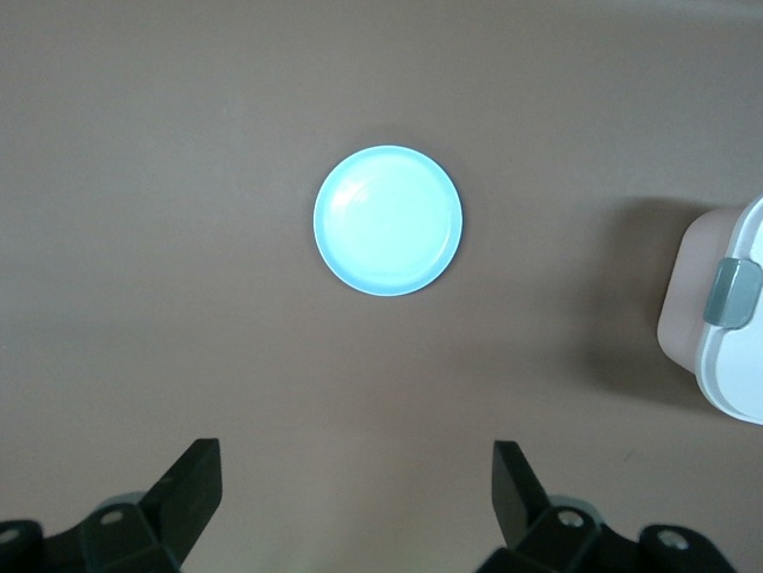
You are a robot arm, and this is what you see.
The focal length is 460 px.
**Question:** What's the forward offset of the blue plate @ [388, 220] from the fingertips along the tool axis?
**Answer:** approx. 43.5 centimetres

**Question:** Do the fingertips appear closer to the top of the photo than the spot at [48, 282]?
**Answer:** no

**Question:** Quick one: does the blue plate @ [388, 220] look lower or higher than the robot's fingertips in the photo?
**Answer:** higher

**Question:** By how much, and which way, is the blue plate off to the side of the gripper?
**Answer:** 1.3 centimetres right

